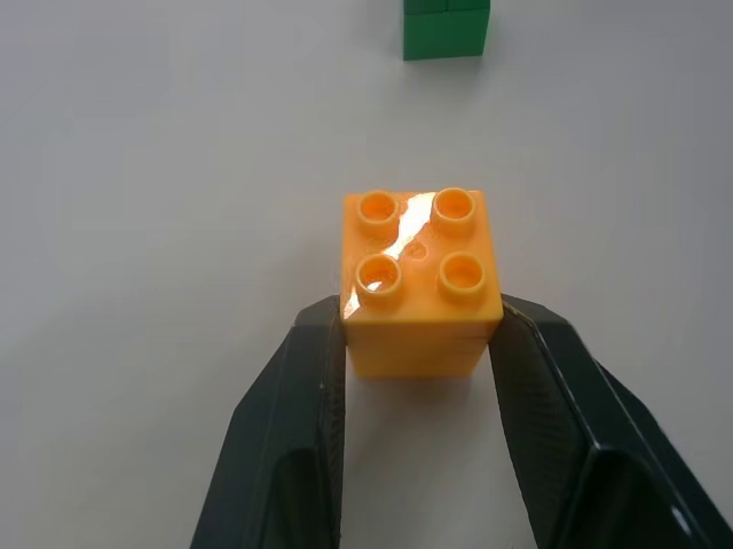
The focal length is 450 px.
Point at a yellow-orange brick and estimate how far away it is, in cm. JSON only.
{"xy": [420, 285], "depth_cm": 8.8}
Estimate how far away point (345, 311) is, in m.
0.087
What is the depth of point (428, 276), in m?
0.088
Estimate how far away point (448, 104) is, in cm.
16.2
